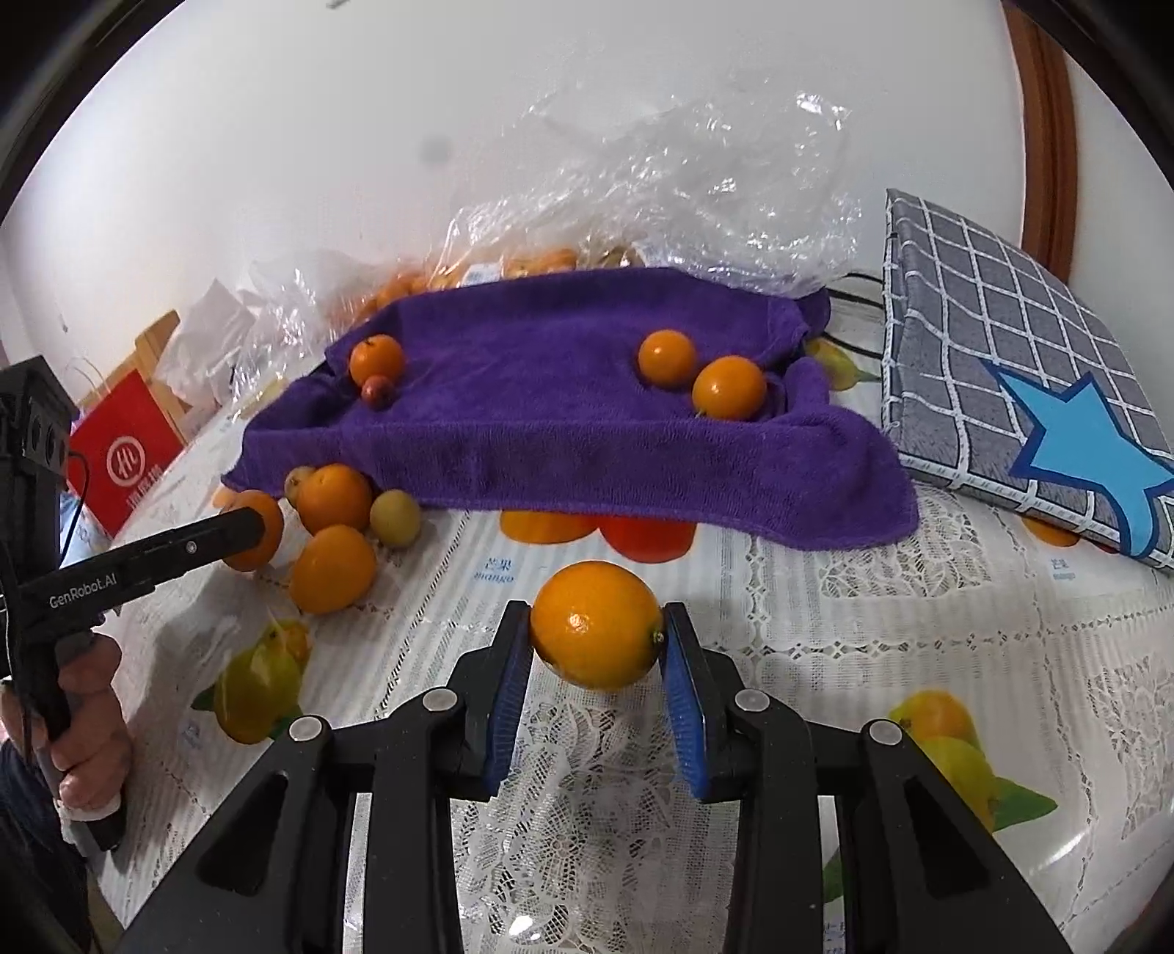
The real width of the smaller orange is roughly 3.4 cm.
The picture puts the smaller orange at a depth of 10.4 cm.
